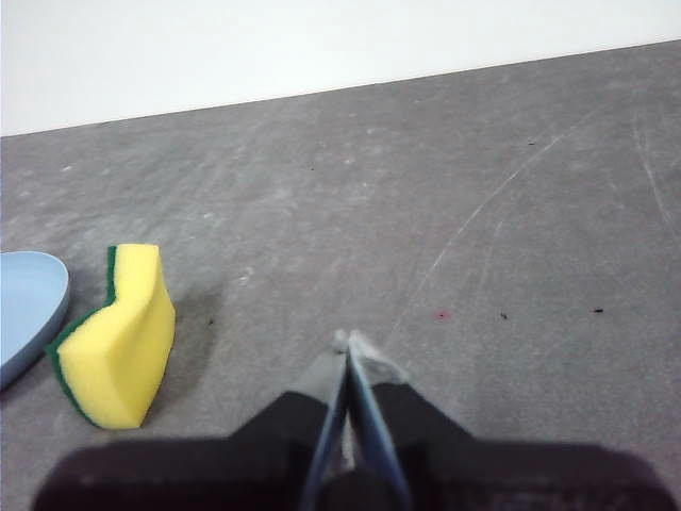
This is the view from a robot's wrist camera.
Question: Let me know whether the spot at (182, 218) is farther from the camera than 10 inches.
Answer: Yes

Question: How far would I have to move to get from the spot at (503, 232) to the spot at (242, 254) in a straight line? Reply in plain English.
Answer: Measured in 3D, the distance from the spot at (503, 232) to the spot at (242, 254) is 210 millimetres.

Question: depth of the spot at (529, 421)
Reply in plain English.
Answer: From the viewpoint of this photo, the spot at (529, 421) is 232 millimetres away.

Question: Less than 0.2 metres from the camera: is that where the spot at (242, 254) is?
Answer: No

